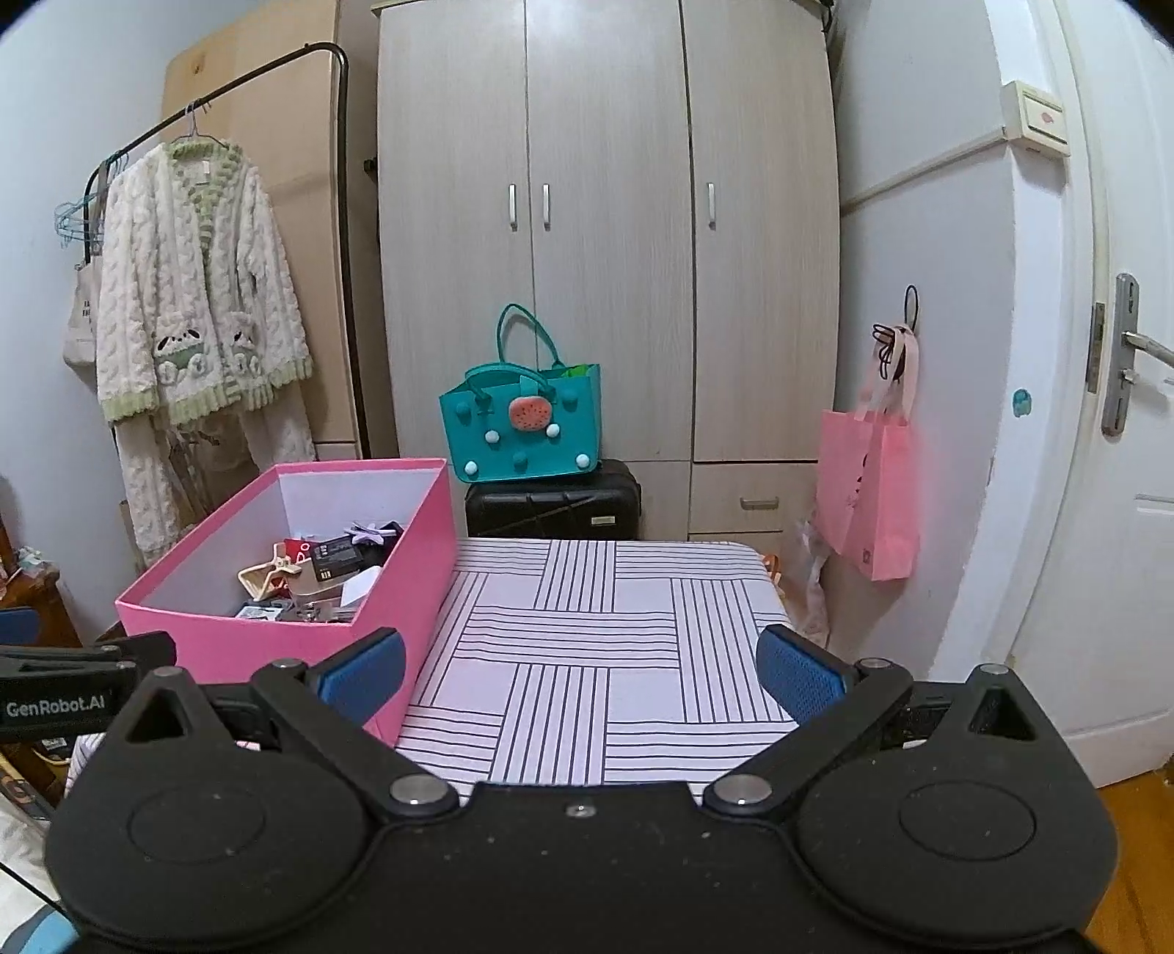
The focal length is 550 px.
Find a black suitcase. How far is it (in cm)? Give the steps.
Position in the image: (555, 503)
Endpoints: (464, 500), (641, 500)
Size in pixels = 641 - 464 = 177 px
Physical size ≈ 36.3 cm
Distance from the camera = focal length × physical size / size in pixels = 550 × 36.3 / 177 = 112.8 cm
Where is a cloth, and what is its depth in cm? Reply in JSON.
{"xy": [610, 646], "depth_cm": 44.6}
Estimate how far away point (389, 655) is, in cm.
11.9
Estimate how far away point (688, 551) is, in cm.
59.7
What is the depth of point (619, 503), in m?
1.10
